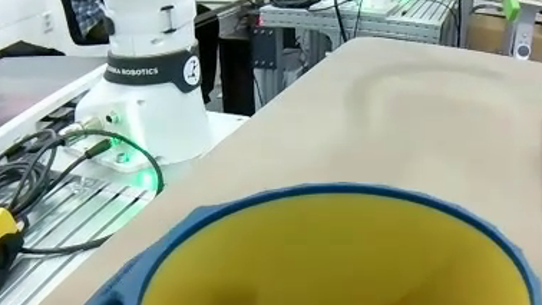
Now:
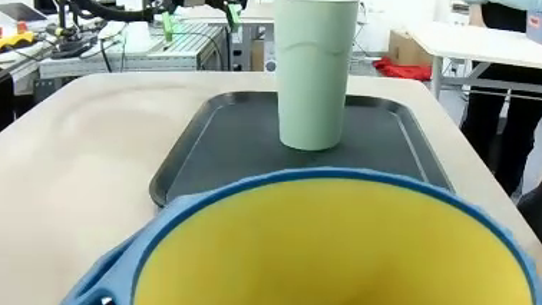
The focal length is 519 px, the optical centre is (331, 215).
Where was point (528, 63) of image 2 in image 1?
out of view
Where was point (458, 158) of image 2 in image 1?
out of view
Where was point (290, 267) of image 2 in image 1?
out of view
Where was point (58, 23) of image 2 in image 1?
out of view
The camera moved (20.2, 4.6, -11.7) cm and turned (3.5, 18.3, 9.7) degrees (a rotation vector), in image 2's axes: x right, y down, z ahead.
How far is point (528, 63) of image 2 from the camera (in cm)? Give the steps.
In image 1: out of view, so can't triangulate
Depth by eye ~ 118.3 cm
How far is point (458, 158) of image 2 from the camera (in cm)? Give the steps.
In image 1: out of view, so can't triangulate
Depth by eye ~ 54.9 cm
